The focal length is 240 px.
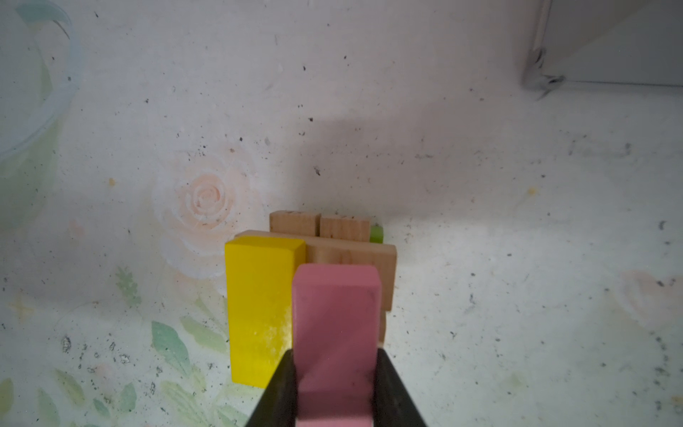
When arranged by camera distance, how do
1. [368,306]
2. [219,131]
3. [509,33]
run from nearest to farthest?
[368,306], [509,33], [219,131]

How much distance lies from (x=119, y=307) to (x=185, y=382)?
0.086 metres

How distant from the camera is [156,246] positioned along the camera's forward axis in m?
0.194

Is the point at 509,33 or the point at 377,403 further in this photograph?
the point at 509,33

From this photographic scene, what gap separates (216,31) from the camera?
15.7cm

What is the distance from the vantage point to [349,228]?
0.377 ft

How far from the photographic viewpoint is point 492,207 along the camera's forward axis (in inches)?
5.58

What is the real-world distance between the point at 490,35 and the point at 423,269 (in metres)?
0.128

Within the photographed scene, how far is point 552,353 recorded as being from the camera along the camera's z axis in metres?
0.148

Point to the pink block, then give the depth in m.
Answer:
(336, 310), 0.077 m

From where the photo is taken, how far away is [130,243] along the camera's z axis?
199mm

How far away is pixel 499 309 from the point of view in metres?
0.150

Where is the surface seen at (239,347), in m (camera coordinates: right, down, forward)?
(-0.041, 0.049, 0.103)

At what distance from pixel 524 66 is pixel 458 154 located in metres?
0.051

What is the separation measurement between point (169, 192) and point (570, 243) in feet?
0.878

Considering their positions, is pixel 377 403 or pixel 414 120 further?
pixel 414 120

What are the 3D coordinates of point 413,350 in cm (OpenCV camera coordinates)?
(5.4, 8.0, 16.5)

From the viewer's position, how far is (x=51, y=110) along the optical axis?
19.3cm
